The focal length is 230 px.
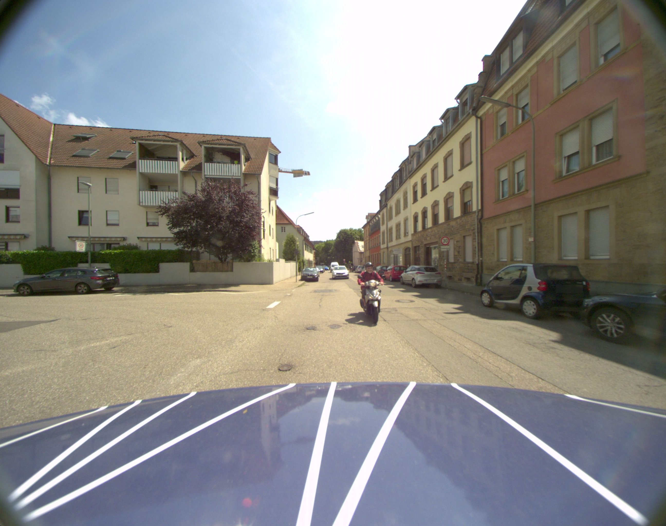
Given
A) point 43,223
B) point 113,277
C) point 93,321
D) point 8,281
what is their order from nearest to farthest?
1. point 93,321
2. point 113,277
3. point 8,281
4. point 43,223

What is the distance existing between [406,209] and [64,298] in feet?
94.8

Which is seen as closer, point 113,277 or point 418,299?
point 418,299

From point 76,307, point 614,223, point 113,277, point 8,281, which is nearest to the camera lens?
point 614,223

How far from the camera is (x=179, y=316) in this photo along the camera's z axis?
25.0 ft

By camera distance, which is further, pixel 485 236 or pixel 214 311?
pixel 485 236

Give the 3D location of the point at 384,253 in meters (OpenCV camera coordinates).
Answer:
(8.62, -2.10, 40.20)

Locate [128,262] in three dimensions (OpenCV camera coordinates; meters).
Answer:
(-14.18, -0.22, 16.08)

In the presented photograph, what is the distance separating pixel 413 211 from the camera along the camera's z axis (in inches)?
1029

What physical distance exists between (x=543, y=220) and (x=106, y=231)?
29558 millimetres

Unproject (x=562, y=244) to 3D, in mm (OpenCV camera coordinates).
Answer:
(9448, -891, 9689)

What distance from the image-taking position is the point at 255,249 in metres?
16.9

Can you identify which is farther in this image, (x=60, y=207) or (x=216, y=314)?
(x=60, y=207)

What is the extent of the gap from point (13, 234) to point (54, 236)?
2075mm

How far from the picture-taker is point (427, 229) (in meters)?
22.2

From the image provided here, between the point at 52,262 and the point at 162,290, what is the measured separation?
8.30 meters

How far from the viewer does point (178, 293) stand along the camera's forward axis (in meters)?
13.7

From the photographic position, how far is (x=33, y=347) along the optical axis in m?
4.93

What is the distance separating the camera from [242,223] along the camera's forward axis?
15.8 meters

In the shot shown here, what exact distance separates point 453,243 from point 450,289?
5432 mm

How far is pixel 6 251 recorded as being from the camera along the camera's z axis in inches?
692

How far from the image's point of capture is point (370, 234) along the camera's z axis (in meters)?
52.3

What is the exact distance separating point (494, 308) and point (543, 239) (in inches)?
187
